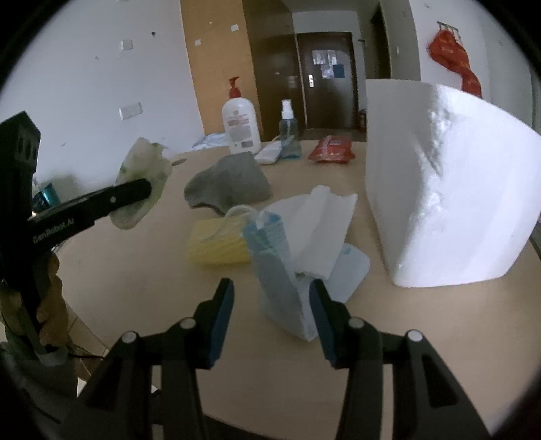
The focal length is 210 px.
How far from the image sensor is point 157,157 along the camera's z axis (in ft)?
0.500

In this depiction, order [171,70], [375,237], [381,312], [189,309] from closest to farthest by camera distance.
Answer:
1. [381,312]
2. [189,309]
3. [375,237]
4. [171,70]

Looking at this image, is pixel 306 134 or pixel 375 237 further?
pixel 306 134

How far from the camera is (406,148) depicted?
11.5 cm

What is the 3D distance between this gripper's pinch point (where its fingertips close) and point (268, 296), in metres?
0.008

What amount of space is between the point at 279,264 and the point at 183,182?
0.376 meters

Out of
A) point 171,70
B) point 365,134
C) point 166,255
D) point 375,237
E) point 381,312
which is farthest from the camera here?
point 365,134

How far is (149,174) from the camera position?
14.9 centimetres

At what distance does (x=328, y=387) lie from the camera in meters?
0.103

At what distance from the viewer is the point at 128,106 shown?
88.5 cm

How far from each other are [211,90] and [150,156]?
172.6 cm

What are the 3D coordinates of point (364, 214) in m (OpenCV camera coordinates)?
(0.115, -0.019, 0.238)

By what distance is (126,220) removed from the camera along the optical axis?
14.0cm

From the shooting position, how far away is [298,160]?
400 mm

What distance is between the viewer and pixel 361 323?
7.3 centimetres

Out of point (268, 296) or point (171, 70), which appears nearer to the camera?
point (268, 296)

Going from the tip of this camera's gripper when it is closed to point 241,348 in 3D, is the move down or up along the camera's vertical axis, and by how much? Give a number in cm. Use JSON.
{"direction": "down", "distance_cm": 5.2}

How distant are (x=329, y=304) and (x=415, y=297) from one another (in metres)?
0.113

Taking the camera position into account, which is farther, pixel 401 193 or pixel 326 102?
pixel 326 102

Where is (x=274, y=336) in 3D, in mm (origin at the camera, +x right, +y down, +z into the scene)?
(2, 80, 140)

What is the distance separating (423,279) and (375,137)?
5.71 inches

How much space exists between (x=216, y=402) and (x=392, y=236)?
192 millimetres

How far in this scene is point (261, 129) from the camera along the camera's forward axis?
5.111ft

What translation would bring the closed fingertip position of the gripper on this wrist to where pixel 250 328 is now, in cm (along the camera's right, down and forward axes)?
(-1.7, 4.0, 2.0)

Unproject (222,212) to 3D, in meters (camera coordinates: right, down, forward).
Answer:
(-0.063, -0.023, 0.265)

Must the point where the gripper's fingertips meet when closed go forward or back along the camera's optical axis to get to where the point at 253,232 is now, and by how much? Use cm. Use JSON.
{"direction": "back", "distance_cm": 2.2}

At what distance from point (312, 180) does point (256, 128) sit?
0.215 m
